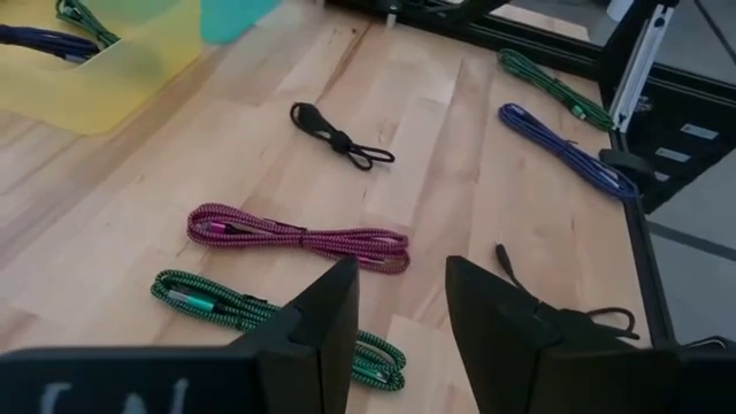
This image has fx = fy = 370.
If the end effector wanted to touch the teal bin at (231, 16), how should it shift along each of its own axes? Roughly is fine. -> left by 17 centimetres, up by 12 centimetres, forward by 38 centimetres
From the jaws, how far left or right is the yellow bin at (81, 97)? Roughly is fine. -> left by 24 centimetres
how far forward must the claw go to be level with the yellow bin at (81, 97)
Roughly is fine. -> 21 centimetres
